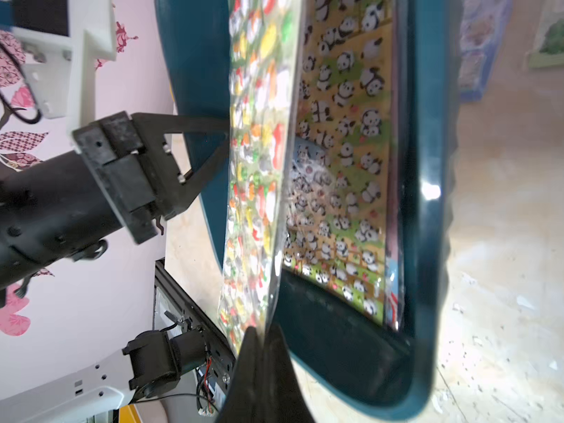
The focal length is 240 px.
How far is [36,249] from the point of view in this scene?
127 mm

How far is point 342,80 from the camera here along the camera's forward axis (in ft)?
0.47

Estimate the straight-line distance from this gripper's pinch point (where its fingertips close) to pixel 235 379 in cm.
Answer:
2.8

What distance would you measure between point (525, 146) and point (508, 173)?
18mm

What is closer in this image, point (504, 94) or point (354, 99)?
point (354, 99)

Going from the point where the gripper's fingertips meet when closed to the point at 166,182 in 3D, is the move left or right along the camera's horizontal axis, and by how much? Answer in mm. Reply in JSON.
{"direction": "left", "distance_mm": 69}

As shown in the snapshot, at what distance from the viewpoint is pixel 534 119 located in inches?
6.81

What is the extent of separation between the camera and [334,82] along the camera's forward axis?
5.81 inches

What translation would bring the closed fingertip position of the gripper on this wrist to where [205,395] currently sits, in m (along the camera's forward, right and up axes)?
(0.382, -0.150, -0.300)

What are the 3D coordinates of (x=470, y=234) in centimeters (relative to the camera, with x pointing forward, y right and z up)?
(19.8, 14.5, -1.7)

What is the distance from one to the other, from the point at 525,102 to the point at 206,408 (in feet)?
2.06

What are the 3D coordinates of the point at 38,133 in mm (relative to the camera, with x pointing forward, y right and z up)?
(448, -510, 153)

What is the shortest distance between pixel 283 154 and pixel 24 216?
0.15 meters

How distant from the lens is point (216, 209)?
0.20 m

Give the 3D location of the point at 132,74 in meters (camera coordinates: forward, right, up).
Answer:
(0.545, -0.368, 0.315)

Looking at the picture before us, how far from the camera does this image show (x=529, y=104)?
17.4 cm

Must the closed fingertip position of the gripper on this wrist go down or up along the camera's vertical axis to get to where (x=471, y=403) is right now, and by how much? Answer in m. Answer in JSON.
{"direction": "down", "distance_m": 0.091}

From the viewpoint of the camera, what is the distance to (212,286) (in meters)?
0.47

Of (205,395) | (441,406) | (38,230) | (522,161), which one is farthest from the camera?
(205,395)

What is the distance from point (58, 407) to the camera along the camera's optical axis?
27.7 cm

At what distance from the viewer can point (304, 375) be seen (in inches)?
12.42

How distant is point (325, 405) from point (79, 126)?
0.36m

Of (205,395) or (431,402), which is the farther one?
(205,395)

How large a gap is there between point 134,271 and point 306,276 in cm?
66.1

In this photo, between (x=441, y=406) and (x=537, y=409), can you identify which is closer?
(x=537, y=409)

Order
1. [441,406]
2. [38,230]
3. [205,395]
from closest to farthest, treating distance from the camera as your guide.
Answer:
[38,230]
[441,406]
[205,395]

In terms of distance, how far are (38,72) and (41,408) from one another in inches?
14.30
